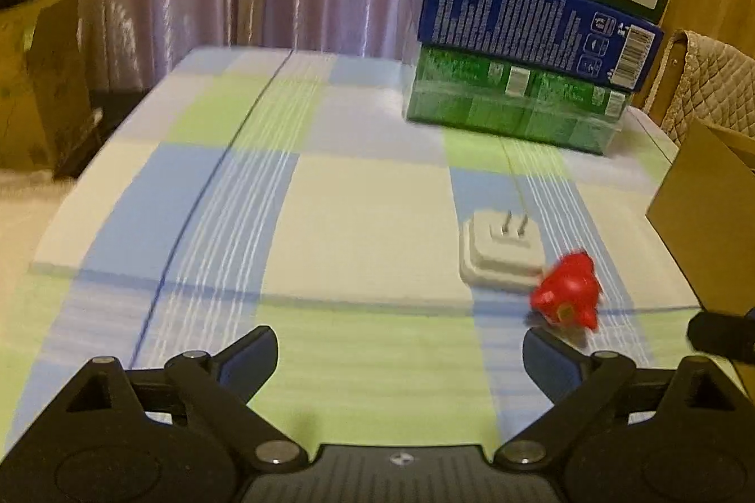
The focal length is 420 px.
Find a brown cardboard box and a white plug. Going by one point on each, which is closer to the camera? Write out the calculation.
Brown cardboard box: pixel (753, 234), depth: about 26.1 cm
White plug: pixel (500, 251), depth: about 29.4 cm
Depths: 26.1 < 29.4
Answer: brown cardboard box
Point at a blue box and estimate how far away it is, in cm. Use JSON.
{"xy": [475, 8], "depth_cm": 37.4}
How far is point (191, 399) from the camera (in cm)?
7.2
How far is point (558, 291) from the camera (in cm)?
26.6
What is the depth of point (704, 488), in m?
0.042
